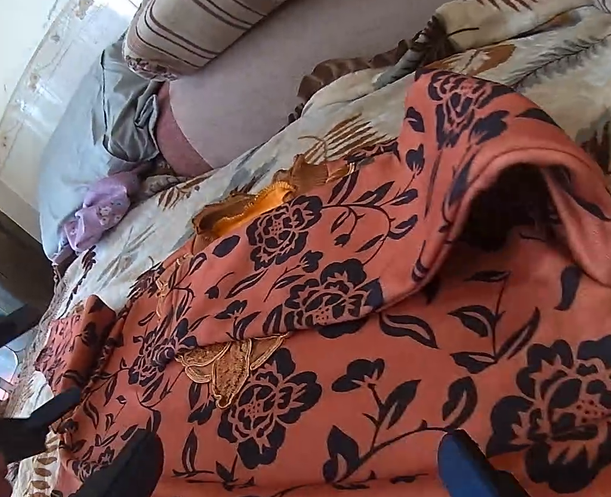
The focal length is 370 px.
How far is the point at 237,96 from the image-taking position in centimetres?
56.5

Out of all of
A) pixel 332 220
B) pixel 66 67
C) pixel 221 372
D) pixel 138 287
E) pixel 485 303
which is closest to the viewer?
pixel 485 303

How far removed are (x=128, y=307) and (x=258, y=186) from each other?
0.716 ft

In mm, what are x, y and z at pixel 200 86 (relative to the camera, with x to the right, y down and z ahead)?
(-176, -289, 580)

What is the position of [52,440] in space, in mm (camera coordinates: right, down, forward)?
(-327, 226, 339)

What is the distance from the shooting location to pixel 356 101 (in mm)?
432

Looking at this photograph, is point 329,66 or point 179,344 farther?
point 329,66

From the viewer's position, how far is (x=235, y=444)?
0.185 m

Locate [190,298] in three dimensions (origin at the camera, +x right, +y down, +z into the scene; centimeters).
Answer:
(-10.2, 4.3, 31.3)

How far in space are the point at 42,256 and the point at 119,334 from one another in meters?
1.080

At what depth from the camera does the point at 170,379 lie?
27.0 cm

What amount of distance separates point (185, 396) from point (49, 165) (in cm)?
98.1

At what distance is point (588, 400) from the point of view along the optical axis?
9.6 cm

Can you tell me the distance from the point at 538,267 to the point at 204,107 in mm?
582

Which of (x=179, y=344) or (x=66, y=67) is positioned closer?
(x=179, y=344)

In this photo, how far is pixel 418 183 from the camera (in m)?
0.221

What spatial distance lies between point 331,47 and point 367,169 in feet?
0.997

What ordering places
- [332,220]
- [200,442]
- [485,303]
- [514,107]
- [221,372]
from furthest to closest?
[332,220], [221,372], [200,442], [485,303], [514,107]

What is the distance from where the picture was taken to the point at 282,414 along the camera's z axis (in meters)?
0.180

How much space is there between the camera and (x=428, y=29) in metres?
0.383

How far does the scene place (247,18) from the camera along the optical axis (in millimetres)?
473

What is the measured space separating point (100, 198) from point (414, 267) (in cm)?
68.6

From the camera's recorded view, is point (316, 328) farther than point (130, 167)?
No
